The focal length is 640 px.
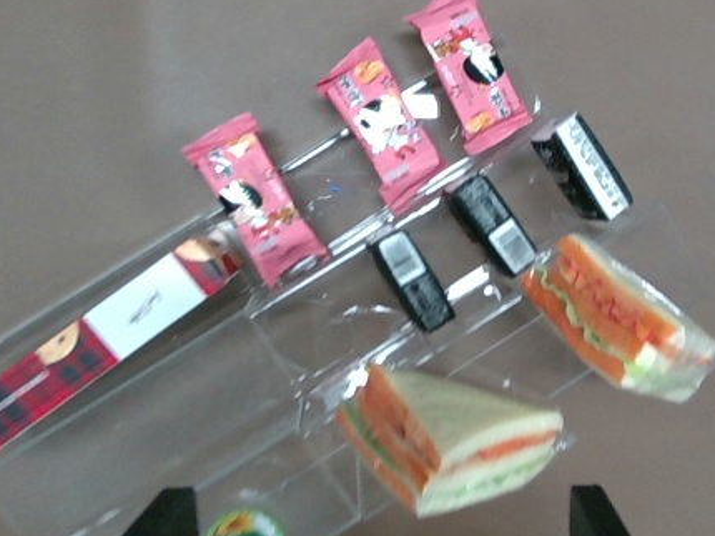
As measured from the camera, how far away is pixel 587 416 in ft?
1.917

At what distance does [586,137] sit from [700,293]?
0.258 m

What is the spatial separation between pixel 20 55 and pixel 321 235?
28.0 centimetres

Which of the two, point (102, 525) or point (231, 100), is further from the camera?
point (102, 525)

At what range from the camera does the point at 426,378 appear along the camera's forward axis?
1.298ft

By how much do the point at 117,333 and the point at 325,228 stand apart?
18.9 centimetres

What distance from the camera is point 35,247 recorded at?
56.5cm

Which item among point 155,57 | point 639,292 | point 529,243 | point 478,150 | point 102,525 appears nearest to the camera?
point 639,292

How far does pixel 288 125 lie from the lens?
0.555 metres

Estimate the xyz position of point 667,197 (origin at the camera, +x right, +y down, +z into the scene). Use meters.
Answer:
(0.286, -0.066, 0.563)

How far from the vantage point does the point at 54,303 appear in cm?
57.0

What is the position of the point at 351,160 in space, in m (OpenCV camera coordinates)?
(-0.004, -0.092, 0.556)

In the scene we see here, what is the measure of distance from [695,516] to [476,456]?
0.391 metres

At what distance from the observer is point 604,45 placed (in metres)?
0.549

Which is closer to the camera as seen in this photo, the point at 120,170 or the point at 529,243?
the point at 529,243

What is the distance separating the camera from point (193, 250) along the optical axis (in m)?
0.454

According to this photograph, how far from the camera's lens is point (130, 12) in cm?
54.5

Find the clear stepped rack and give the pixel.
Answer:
[158,423]
